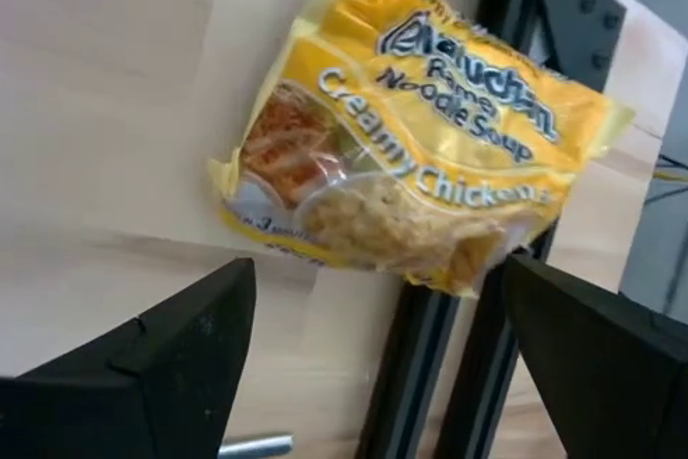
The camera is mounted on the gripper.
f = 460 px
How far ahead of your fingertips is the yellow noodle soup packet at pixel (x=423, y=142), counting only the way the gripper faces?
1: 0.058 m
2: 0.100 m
1: 0.058 m
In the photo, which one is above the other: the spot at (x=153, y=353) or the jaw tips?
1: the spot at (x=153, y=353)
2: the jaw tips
2: the jaw tips
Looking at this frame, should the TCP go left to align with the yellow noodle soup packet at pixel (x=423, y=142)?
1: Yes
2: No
2: No
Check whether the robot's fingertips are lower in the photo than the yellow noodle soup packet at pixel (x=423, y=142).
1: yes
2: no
1: yes
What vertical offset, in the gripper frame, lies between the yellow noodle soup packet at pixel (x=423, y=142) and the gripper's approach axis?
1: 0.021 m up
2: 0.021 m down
1: 0.021 m up
